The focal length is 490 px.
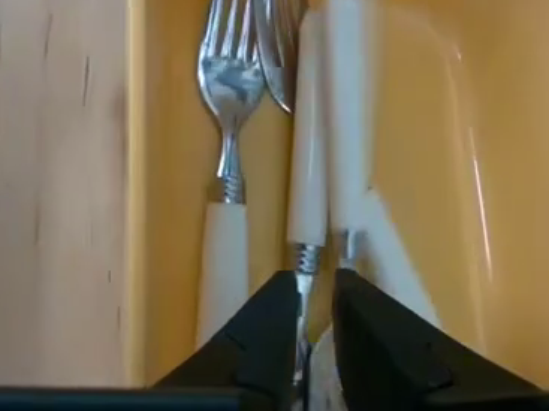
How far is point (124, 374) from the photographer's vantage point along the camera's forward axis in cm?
14.3

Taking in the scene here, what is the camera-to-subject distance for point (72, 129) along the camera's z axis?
0.506ft

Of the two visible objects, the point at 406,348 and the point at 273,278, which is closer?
the point at 406,348

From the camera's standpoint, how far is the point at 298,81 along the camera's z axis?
16.4 cm

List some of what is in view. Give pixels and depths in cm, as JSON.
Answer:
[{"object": "white-handled utensil", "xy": [310, 147], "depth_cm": 15.9}]

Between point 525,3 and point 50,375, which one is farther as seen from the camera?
point 525,3

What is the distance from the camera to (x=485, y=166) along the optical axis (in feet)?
0.632

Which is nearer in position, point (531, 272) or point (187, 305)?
point (187, 305)

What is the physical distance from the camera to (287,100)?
167mm

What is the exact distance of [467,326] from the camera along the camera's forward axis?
17.7cm

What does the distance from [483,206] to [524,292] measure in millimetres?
35

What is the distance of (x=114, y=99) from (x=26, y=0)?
0.043 meters

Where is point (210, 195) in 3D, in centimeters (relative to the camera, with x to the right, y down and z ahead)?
(-2.1, -0.3, 15.5)

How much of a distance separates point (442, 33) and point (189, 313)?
0.145 metres

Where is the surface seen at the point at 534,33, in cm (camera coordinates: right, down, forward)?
(9.4, -6.2, 17.4)

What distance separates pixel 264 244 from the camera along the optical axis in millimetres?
159

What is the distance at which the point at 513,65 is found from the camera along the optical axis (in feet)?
0.609

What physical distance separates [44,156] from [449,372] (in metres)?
0.134
